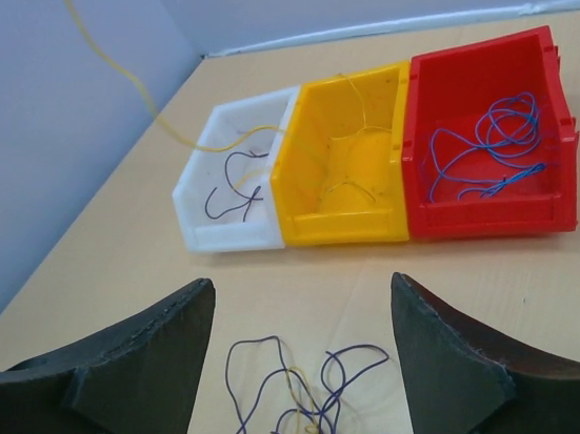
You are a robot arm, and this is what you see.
required lateral move for the white plastic bin located at [206, 234] ... Left
the yellow plastic bin located at [338, 172] left or right of hand ... Right
remaining stroke from the jaw tips to the white plastic bin located at [206, 234] ... 0.189 metres
